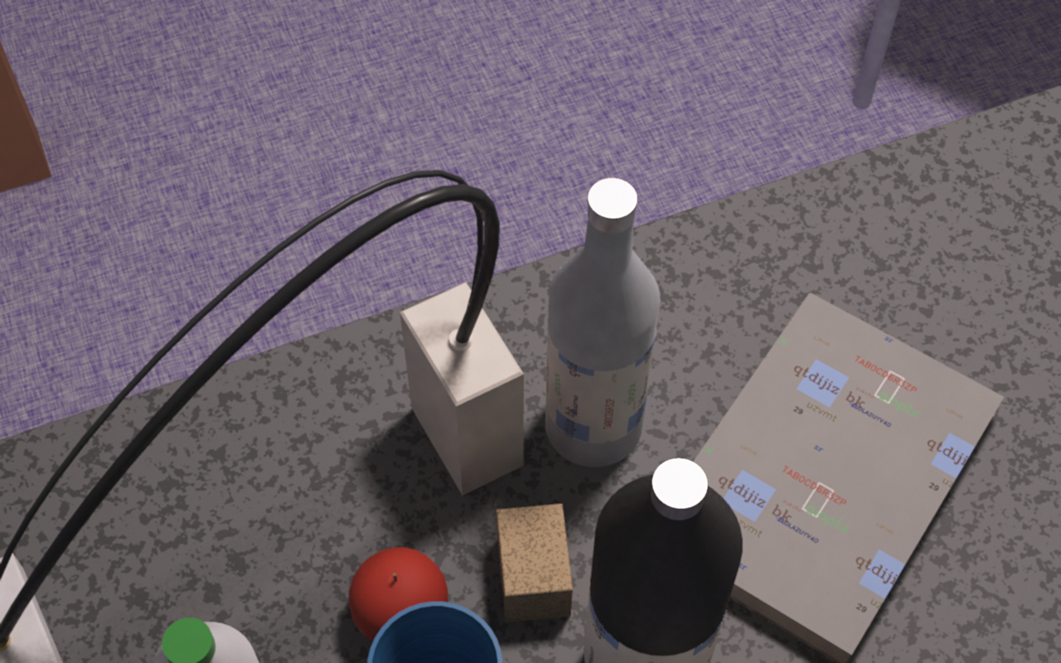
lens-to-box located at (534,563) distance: 4 feet.
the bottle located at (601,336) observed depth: 4 feet.
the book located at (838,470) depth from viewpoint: 4 feet.
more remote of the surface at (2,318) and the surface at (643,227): The surface at (2,318).
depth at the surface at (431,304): 4 feet.
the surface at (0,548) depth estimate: 4 feet.
